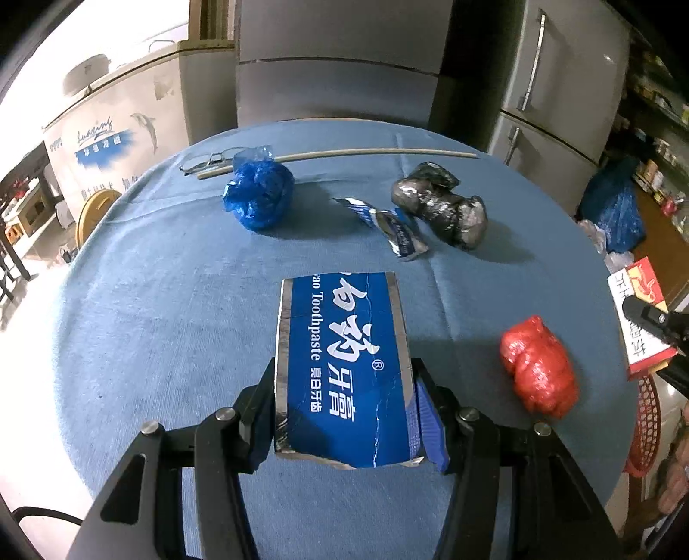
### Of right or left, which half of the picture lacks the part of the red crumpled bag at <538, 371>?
left

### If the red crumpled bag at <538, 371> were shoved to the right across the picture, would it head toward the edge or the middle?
the edge

